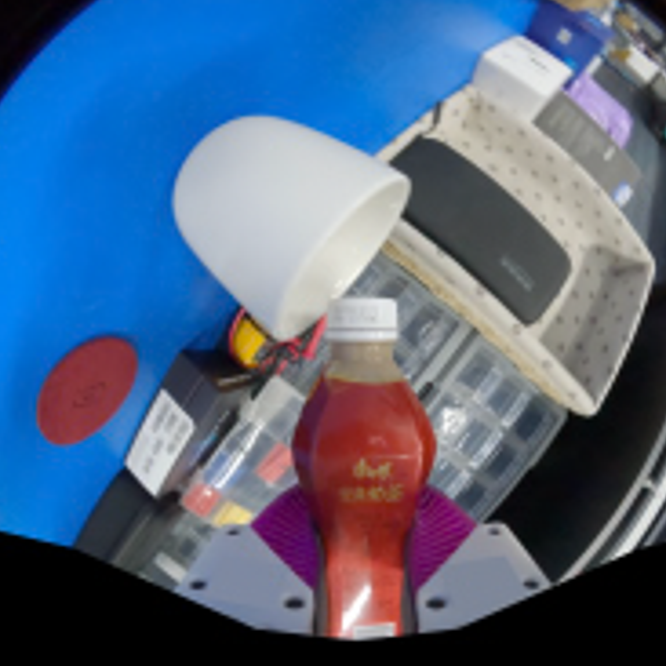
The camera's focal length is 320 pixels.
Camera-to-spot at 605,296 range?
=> 31.7 cm
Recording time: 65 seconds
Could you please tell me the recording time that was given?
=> 65 seconds
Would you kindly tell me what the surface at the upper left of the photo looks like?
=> It is a plain, bright blue surface.
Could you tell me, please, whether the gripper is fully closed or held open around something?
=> Held open around a bottle
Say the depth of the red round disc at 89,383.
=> 14.5 cm
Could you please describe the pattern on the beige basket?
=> The beige basket is dotted with small dark spots or holes.
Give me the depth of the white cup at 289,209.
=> 9.3 cm
